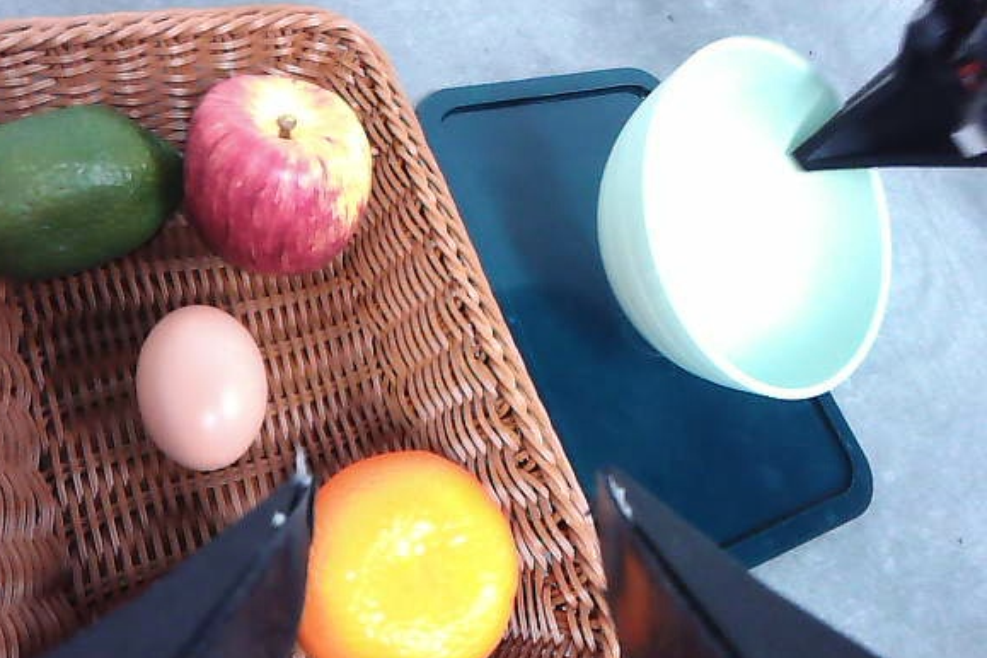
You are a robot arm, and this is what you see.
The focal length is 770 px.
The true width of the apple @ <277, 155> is 6.8 centimetres.
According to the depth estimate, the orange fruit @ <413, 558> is 24.3 centimetres from the camera.
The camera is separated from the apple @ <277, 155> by 27.4 centimetres.
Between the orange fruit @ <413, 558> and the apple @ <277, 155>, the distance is 14.5 centimetres.
